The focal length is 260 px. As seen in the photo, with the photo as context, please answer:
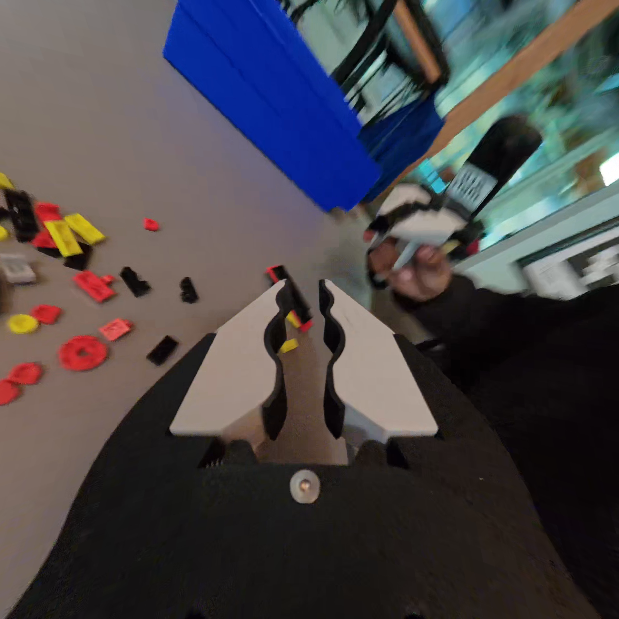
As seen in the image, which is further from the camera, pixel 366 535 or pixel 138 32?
pixel 138 32

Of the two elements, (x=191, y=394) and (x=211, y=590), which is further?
(x=191, y=394)

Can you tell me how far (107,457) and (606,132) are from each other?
4.472 metres

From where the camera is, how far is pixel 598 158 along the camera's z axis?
306.9 centimetres

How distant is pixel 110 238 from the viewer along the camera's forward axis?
154 mm

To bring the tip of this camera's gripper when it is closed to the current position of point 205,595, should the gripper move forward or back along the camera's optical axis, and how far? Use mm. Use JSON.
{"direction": "back", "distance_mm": 115}

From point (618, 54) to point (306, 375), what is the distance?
4549mm

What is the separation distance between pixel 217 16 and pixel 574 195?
4.856m

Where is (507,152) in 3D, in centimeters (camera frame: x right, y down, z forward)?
(18.1, -14.3, 23.8)

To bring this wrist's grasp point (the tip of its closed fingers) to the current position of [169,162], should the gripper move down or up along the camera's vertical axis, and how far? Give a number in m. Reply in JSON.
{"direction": "up", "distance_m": 0.109}

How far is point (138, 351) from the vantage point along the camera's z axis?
138mm

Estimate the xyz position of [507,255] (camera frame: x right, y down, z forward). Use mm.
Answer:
(1963, -531, 2569)

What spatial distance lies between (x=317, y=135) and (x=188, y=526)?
1.269ft

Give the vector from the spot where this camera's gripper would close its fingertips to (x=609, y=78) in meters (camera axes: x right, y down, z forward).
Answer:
(2.882, -2.201, 2.342)

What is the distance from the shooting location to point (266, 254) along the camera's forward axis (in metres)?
0.259

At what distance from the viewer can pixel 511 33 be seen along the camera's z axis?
384.9 cm

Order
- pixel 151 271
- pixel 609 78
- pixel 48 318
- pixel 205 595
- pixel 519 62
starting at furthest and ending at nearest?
pixel 609 78
pixel 519 62
pixel 151 271
pixel 48 318
pixel 205 595

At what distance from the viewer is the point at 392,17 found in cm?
116.4

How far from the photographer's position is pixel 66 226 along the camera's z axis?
130mm

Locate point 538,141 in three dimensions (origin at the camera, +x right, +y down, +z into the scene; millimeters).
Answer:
(195, -143, 221)

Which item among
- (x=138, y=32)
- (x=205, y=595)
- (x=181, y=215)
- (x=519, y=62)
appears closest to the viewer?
(x=205, y=595)

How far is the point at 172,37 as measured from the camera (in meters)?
0.269

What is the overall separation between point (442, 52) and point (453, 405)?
1703 millimetres

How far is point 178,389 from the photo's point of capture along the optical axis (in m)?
0.074

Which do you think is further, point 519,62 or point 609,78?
point 609,78

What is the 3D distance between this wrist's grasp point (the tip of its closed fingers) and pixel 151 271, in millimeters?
100

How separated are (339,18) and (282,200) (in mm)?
6384
